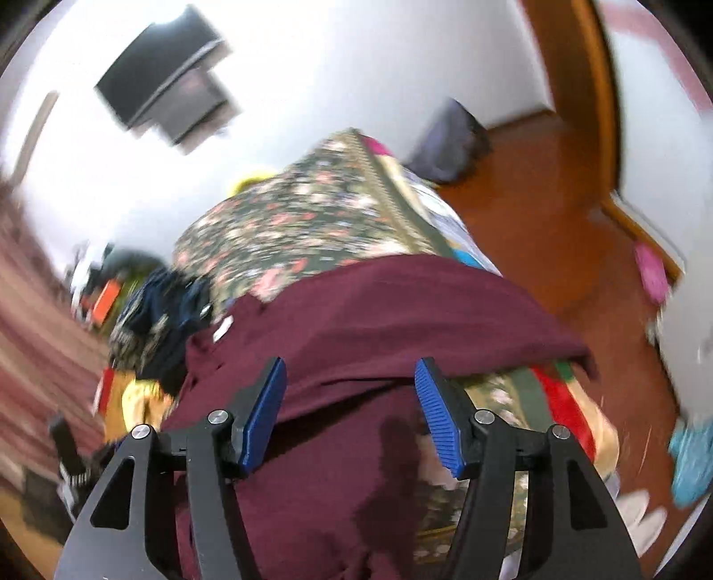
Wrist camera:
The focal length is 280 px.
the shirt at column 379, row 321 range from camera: 0.233 m
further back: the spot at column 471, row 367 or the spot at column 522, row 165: the spot at column 522, row 165
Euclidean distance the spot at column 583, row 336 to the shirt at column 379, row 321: 0.759 m
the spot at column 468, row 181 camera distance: 1.225 m
